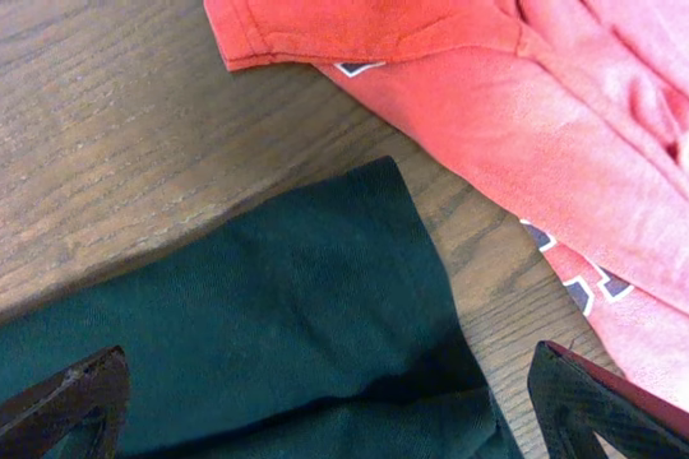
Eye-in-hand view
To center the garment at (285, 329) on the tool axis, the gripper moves 0.018m left and 0.045m down.
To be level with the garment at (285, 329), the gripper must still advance 0.074m.
